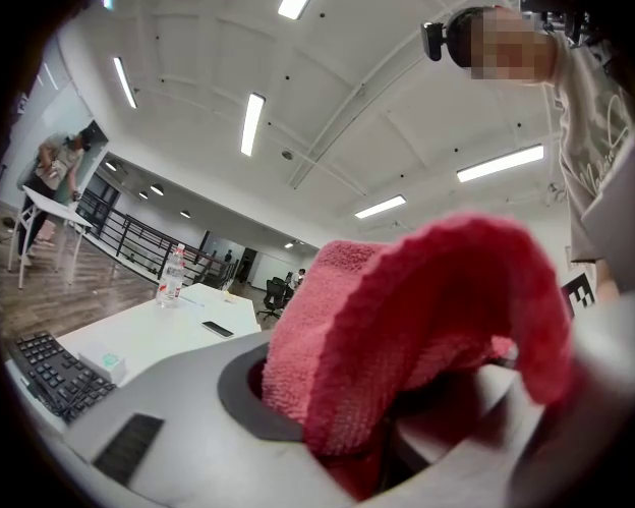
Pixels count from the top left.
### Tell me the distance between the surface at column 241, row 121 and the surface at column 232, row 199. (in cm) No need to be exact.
~164 centimeters

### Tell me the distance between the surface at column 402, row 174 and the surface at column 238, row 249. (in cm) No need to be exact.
~549 centimeters

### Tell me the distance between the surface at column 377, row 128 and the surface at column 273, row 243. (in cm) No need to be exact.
~445 centimeters

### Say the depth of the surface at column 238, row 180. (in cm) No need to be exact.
~313 centimeters

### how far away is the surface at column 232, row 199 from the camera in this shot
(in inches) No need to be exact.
~122 inches

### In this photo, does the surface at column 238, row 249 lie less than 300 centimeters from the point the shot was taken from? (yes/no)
no

